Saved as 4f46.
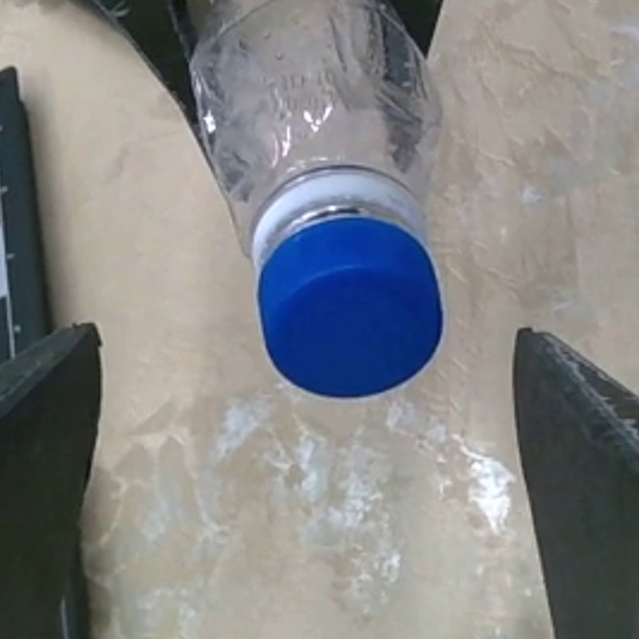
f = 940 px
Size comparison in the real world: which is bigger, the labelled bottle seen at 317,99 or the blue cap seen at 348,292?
labelled bottle
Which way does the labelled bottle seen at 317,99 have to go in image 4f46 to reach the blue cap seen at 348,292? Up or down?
down
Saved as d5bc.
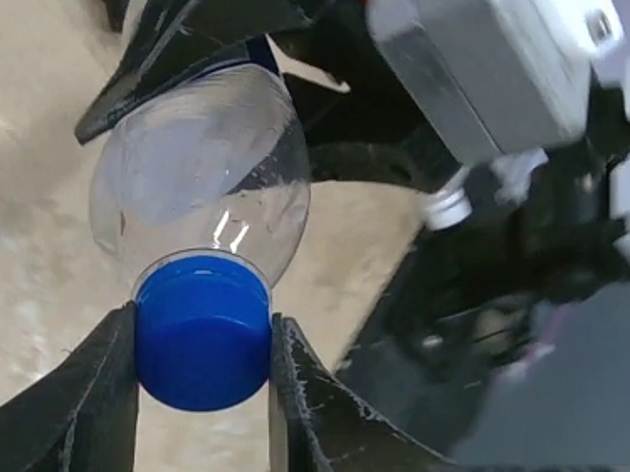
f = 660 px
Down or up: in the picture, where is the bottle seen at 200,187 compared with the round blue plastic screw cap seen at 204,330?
up
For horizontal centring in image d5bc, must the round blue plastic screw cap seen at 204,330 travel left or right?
right
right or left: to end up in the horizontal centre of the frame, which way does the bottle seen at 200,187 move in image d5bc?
right
